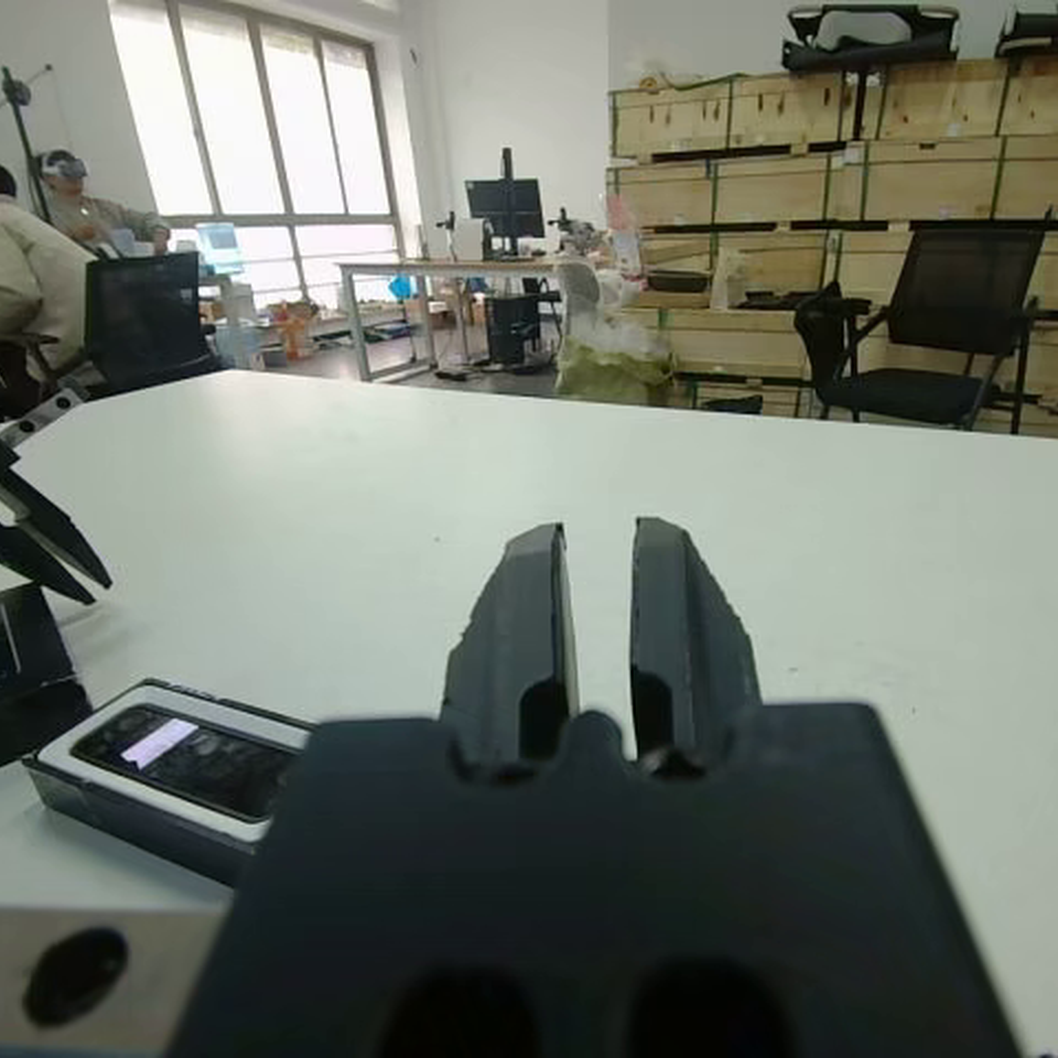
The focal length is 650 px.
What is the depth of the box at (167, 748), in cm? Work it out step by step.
Actual span ~ 5.5 cm
Endpoints: (126, 841), (193, 690)
Apparent span = sqrt((193 - 126)**2 + (841 - 690)**2) = 165 px
Distance = focal length * actual span / apparent span = 650 * 5.5 / 165 = 21.7 cm
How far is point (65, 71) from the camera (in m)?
3.169
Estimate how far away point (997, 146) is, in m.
2.292
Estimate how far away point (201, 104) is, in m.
3.872
